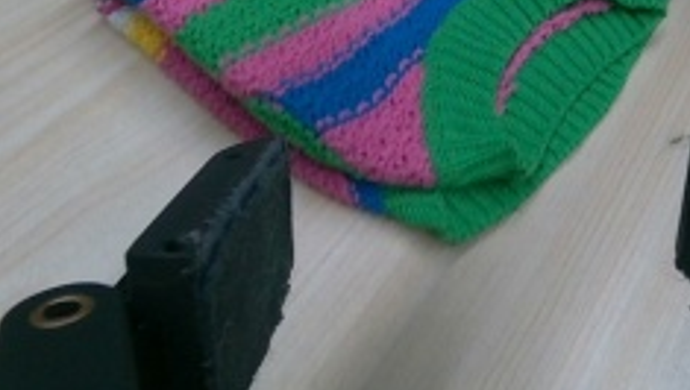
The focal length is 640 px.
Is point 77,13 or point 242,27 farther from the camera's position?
point 77,13

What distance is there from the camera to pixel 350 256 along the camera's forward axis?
0.547 ft

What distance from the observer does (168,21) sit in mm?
166

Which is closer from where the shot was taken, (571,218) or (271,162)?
(271,162)

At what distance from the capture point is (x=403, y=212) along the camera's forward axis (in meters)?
0.166

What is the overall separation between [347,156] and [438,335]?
0.049m

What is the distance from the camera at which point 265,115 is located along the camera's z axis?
0.533 ft

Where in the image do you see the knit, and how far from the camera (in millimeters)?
(397, 7), 186 millimeters

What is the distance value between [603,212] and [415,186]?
57 millimetres

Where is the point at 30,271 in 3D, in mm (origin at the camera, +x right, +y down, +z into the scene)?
(-72, 17, 160)

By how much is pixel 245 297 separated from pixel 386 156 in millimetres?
83

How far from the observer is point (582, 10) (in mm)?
197

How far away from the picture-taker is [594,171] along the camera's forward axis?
0.183 m

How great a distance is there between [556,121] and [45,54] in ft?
0.484

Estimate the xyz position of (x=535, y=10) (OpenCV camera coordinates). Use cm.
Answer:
(6.1, -5.9, 19.4)

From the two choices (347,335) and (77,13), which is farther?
(77,13)

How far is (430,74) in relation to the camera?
174 mm

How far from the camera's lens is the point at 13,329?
7.0 cm
